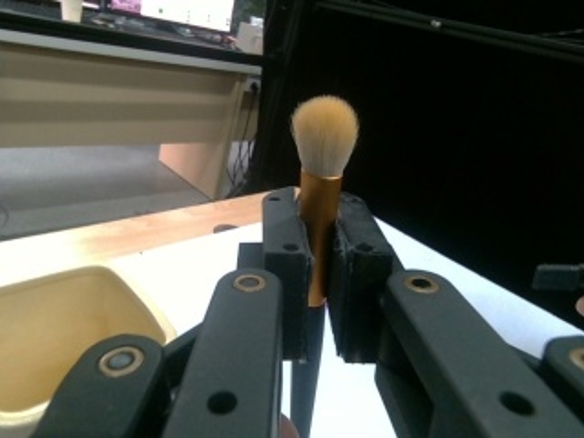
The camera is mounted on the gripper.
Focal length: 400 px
The estimated depth of the makeup brush at (322, 183) from the camera is 0.095 m.
In camera coordinates, the surface at (99, 31) has a depth of 1.093 m.
From the viewpoint of this photo, the surface at (174, 333) is 0.187 m away.
Measured from the camera, the closer of the surface at (101, 165) and the surface at (10, 66) is the surface at (10, 66).
Straight-line distance, the makeup brush at (322, 183) to the surface at (559, 271): 0.388 m.
Measured from the camera, the surface at (128, 201) is 1.852 m away.
